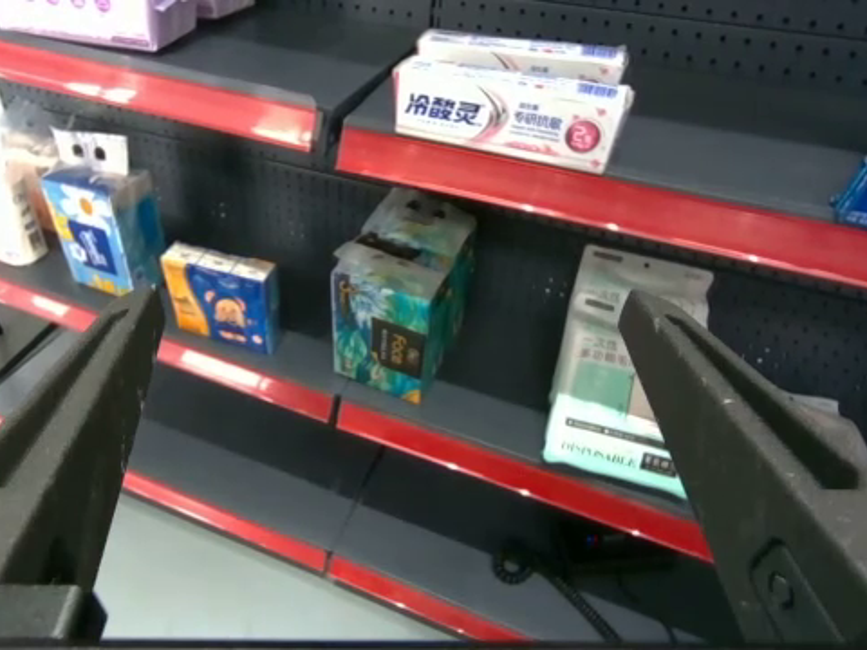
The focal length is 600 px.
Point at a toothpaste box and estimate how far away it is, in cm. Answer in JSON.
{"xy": [526, 116], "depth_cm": 48.6}
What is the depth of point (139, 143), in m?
0.991
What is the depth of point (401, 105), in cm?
52.2
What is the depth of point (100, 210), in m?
0.840
